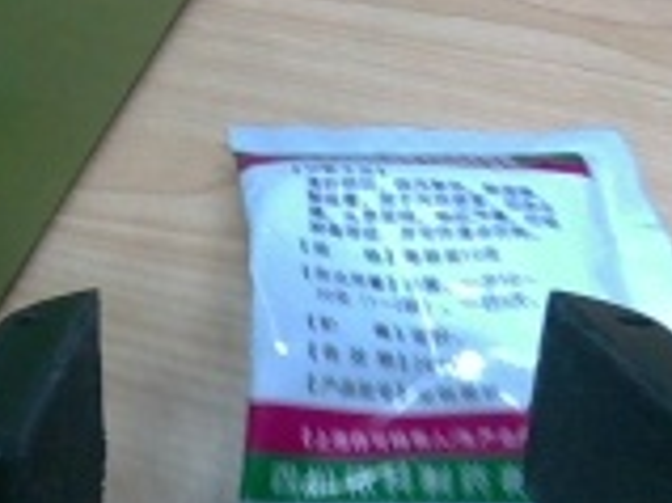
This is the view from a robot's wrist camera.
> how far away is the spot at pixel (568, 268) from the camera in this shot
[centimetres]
14.6 cm
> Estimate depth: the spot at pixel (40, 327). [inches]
3.4 in
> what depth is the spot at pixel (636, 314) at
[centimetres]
9.3 cm
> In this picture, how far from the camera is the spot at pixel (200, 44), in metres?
0.192 m
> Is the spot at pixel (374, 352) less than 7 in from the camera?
Yes
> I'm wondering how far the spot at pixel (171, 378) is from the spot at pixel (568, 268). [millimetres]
63 mm
